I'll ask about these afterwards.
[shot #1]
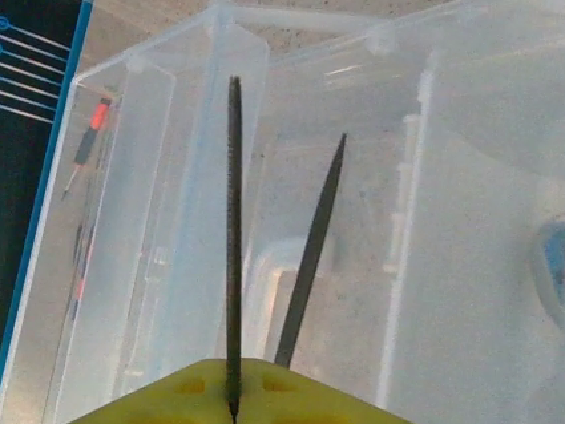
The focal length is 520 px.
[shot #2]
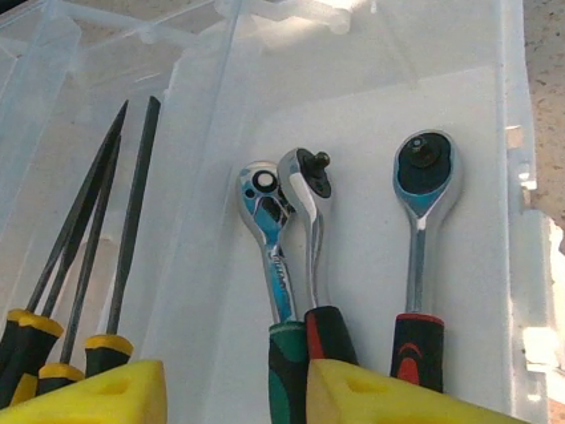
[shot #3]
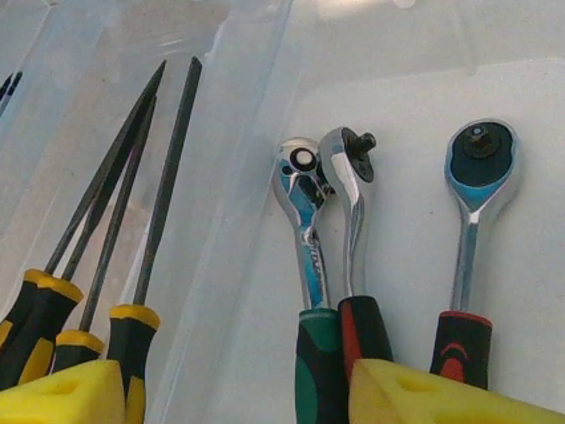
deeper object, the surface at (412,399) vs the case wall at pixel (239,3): the case wall at pixel (239,3)
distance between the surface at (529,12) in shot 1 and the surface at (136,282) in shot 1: 0.148 m
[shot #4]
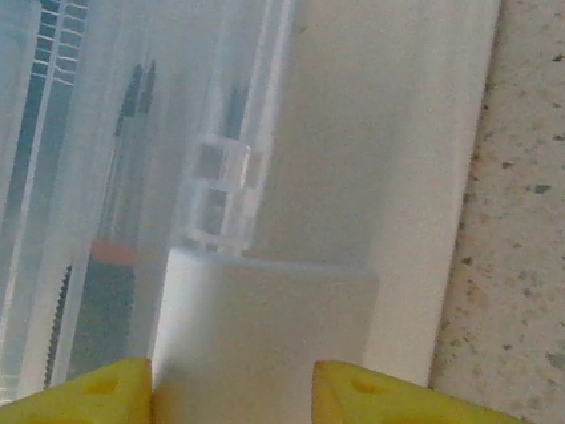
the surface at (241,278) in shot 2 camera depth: 0.266 m
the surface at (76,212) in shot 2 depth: 0.236 m
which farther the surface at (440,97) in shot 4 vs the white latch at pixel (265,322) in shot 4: the surface at (440,97) in shot 4
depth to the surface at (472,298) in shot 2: 0.210 m
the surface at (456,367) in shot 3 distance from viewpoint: 0.183 m
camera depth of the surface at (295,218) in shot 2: 0.260 m
